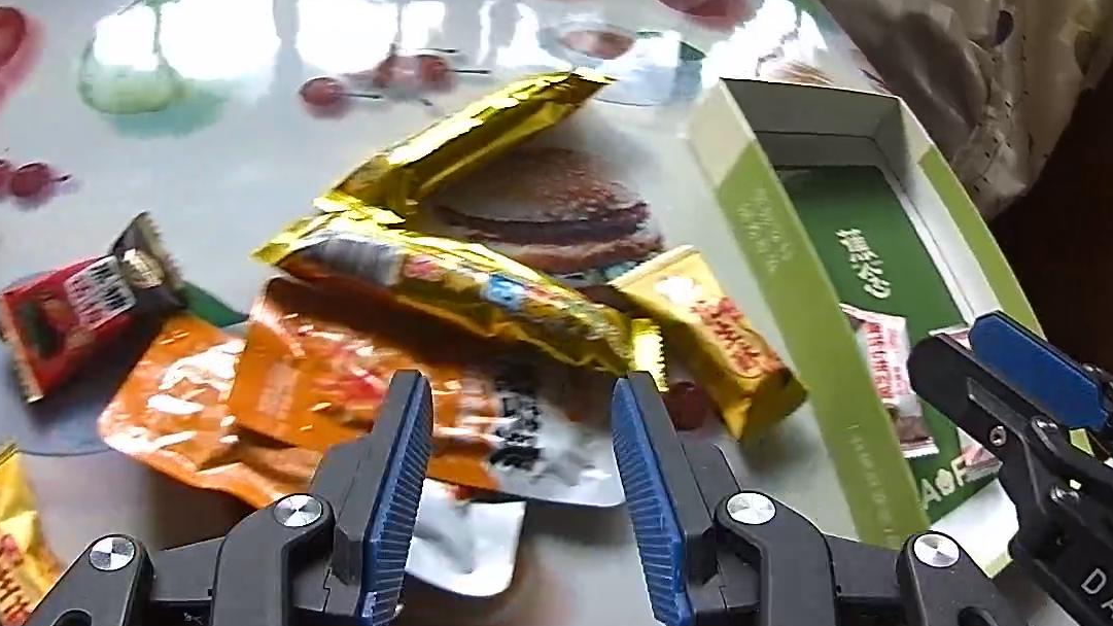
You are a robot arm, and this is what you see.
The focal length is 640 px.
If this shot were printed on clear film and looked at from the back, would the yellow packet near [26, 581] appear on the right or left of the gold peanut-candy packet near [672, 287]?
Right.
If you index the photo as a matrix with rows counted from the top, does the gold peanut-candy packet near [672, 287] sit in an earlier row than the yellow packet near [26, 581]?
Yes.
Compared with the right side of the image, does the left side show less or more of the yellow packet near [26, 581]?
More.
